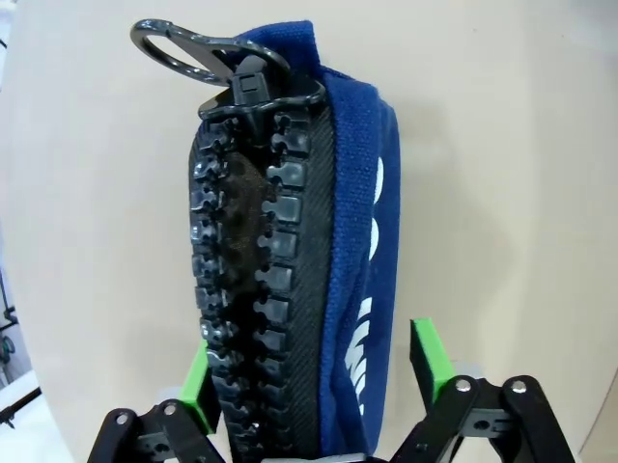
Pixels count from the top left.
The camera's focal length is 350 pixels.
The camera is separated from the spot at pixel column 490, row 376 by 184 millimeters.
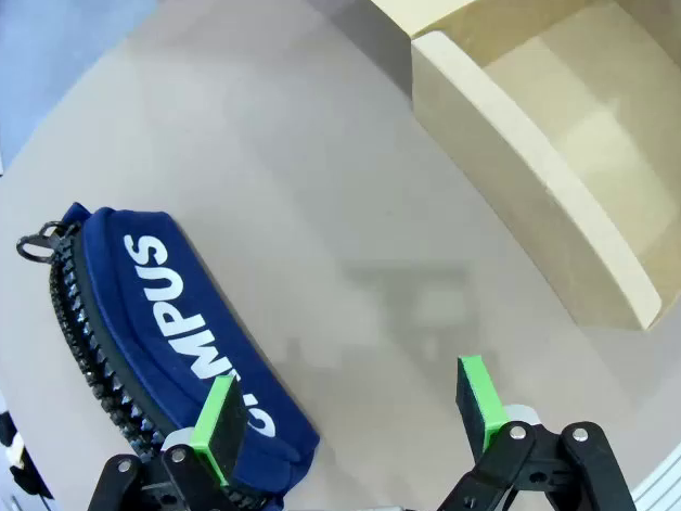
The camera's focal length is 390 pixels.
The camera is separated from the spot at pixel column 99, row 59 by 324 millimeters.
